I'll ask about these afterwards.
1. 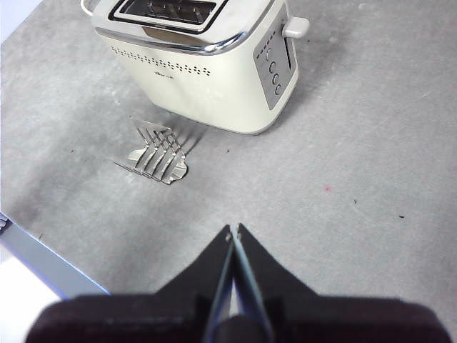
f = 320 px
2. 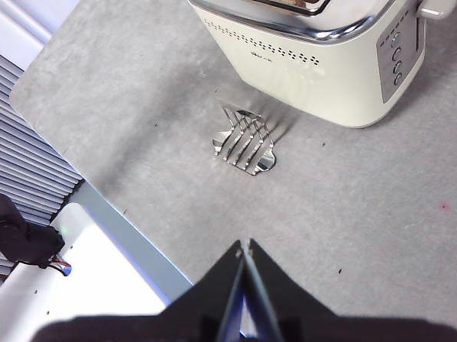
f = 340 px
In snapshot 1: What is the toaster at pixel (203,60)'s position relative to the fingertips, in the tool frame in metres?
Left by 0.034 m / up by 0.057 m / forward by 0.269 m.

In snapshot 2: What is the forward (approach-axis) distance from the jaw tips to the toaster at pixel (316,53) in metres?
0.236 m.

